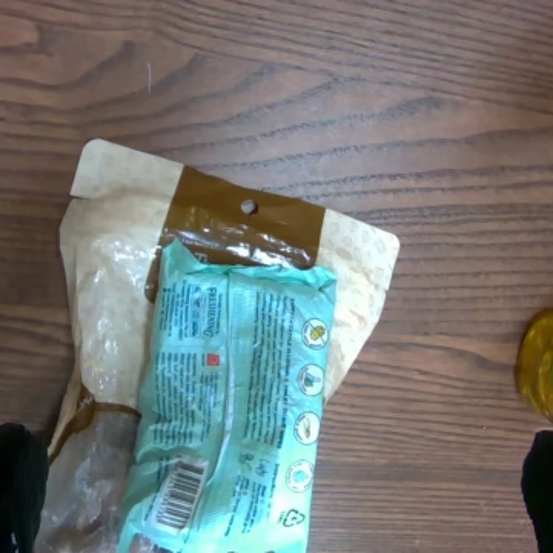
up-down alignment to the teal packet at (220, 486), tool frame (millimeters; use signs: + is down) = 90
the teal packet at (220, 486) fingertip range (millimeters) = 116
